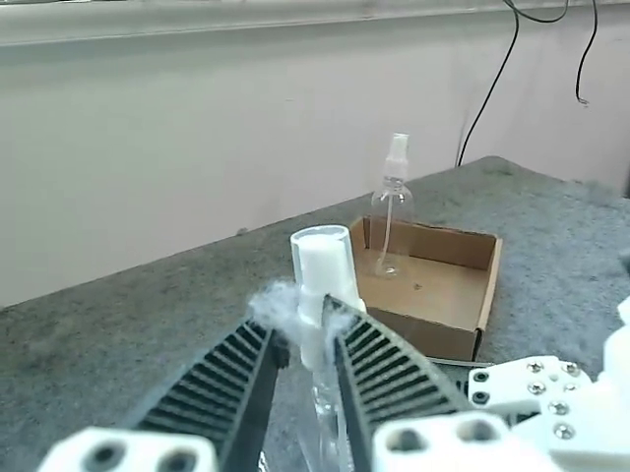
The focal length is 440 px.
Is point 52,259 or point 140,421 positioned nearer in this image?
point 140,421

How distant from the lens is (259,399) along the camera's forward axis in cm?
10.1

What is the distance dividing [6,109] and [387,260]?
15.78 inches

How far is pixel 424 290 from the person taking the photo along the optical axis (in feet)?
1.476

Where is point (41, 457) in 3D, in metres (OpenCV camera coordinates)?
(-0.185, 0.151, 0.300)

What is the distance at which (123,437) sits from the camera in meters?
0.076

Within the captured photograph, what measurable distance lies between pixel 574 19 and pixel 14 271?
0.908m

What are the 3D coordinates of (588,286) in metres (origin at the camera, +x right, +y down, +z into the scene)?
(0.272, 0.051, 0.443)

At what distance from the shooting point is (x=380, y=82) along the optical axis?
60.1cm

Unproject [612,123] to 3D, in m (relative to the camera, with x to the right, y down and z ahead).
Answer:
(0.640, -0.241, 0.956)

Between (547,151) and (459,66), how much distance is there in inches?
12.65

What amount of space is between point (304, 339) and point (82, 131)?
1.355 feet

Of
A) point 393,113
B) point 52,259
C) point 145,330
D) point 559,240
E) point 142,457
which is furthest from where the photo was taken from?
point 393,113

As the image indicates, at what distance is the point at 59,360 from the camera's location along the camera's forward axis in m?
0.384

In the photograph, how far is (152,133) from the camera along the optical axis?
0.473 m

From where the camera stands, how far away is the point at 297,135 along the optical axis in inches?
22.21

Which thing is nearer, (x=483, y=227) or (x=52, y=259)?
(x=52, y=259)

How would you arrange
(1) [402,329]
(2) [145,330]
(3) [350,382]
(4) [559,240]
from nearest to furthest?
(3) [350,382] → (1) [402,329] → (2) [145,330] → (4) [559,240]

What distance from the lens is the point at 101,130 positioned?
0.449 m

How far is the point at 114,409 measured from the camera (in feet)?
1.099

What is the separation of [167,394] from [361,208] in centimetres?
54.7

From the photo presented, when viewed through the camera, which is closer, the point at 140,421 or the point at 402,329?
the point at 140,421

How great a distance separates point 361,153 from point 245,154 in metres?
0.177
